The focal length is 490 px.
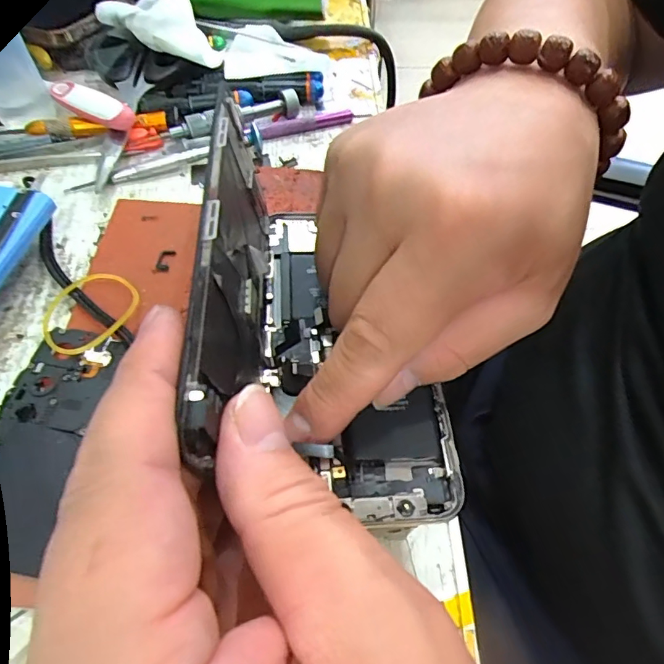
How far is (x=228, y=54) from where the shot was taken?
1.191 feet

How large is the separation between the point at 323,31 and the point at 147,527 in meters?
0.41

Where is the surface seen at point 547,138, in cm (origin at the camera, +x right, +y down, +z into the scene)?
(6.8, -6.1, 15.4)

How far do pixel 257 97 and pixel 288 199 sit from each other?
0.14 metres

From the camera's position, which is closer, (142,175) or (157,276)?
(157,276)

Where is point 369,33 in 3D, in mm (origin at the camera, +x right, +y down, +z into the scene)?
(30, -242, 394)

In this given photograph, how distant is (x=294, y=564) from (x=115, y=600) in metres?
0.03

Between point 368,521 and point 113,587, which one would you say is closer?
point 113,587

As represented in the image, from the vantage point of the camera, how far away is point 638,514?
21.6 centimetres

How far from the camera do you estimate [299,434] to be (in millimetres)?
161

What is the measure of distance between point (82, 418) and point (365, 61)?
328mm

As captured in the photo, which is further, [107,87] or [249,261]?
[107,87]

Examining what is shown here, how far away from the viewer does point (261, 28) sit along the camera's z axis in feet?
1.23

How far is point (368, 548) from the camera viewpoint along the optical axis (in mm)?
97

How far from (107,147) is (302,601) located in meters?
0.30

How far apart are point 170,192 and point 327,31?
200 mm

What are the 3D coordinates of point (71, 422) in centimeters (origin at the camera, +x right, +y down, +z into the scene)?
(-10.8, 3.7, 20.1)

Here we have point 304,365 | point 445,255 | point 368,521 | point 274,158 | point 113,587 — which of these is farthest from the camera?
point 274,158

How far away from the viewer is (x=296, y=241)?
9.00 inches

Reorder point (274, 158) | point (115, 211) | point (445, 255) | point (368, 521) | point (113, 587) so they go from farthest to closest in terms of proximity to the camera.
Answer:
1. point (274, 158)
2. point (115, 211)
3. point (368, 521)
4. point (445, 255)
5. point (113, 587)

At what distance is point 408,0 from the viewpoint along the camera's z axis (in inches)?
81.75

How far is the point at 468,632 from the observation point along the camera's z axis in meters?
0.17

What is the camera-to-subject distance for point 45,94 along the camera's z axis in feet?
1.05
